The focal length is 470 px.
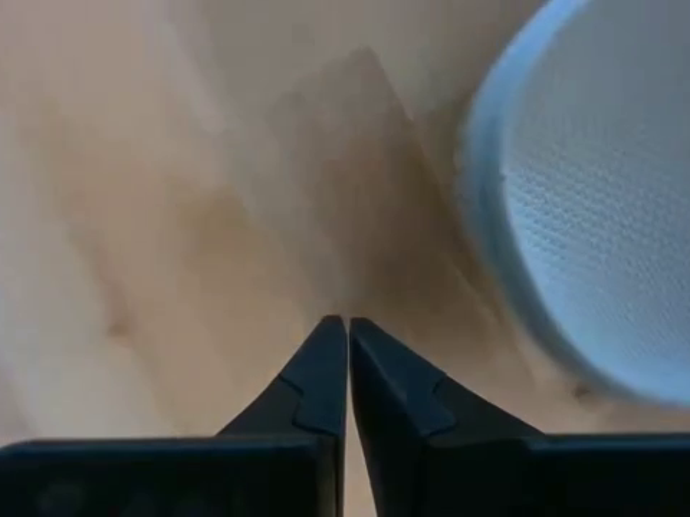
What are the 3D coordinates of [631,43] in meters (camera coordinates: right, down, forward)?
(0.058, -0.044, 0.098)

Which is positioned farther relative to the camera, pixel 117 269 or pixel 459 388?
pixel 117 269

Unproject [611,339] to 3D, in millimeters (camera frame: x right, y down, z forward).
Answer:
(59, 18, 108)

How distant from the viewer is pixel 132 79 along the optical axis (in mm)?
108

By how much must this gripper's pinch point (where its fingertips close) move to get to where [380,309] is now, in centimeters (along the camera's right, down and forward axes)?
(0.5, -0.6, 0.4)

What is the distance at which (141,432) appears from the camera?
5.05 inches

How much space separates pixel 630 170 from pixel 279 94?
78mm

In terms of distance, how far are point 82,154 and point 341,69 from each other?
6.8cm

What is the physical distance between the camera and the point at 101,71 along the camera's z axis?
0.109 meters

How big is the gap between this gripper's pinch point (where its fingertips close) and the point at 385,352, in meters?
0.024

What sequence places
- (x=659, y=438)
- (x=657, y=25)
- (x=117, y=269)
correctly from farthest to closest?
(x=117, y=269) > (x=657, y=25) > (x=659, y=438)

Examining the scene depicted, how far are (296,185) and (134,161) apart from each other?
0.042m

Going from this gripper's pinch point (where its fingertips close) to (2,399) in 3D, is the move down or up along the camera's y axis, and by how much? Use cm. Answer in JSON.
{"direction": "down", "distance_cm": 2.4}

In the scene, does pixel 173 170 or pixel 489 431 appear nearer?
pixel 489 431

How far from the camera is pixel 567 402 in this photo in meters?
0.120

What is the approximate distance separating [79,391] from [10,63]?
3.51 inches

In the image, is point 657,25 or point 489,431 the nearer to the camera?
point 489,431

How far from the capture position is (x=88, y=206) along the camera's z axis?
0.381 feet

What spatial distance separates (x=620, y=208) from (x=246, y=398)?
0.328 feet

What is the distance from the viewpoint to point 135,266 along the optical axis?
0.118 meters

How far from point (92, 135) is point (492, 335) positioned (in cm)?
11.0

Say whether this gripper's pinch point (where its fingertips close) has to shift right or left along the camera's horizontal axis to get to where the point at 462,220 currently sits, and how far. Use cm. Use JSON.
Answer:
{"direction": "right", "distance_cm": 2.3}

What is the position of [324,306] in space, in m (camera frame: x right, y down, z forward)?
(-0.005, 0.012, 0.115)

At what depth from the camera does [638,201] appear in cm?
10.4

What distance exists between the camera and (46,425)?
0.432 ft

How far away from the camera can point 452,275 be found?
0.362 ft

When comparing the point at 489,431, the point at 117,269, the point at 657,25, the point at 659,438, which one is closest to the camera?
the point at 659,438
